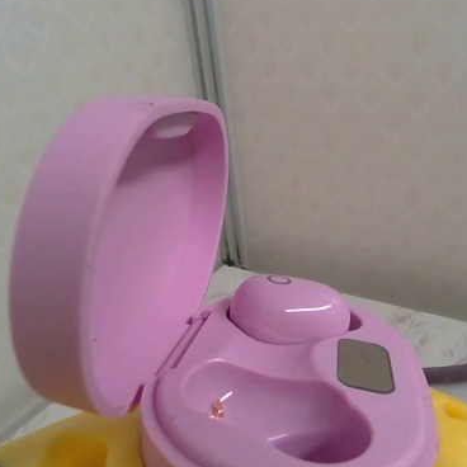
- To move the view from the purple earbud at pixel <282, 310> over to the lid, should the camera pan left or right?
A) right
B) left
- B) left
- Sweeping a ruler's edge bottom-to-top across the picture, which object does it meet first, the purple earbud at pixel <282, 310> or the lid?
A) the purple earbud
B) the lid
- A) the purple earbud
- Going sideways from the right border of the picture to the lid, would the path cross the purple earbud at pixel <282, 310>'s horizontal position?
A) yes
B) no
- A) yes
